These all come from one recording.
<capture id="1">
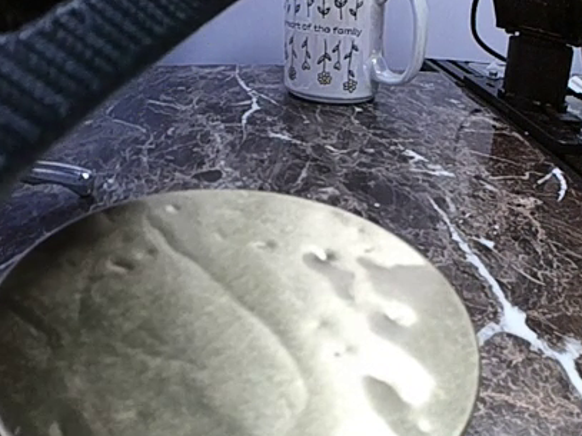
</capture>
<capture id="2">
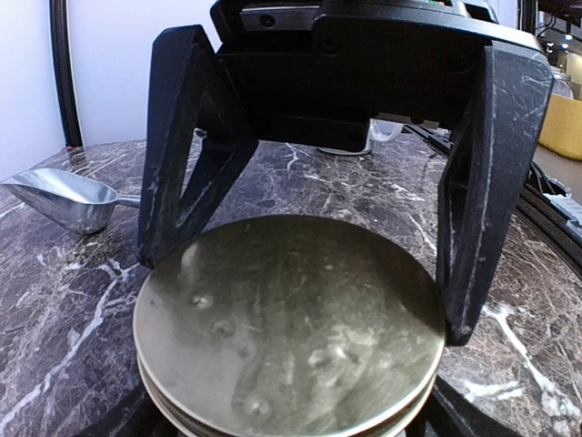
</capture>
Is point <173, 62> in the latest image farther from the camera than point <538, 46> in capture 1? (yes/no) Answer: no
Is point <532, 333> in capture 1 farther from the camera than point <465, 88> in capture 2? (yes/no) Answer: yes
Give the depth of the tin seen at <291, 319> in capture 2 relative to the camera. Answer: ~0.070 metres
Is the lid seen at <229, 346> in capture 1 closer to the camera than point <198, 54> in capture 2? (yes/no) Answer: yes
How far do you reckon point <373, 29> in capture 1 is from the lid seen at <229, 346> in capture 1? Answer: ~0.361 metres
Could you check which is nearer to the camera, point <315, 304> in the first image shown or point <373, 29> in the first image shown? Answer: point <315, 304> in the first image shown
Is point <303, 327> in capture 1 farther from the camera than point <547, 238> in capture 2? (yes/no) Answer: no
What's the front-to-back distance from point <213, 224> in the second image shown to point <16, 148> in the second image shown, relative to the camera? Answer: ~0.183 metres
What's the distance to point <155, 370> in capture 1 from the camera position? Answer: ~0.061 metres
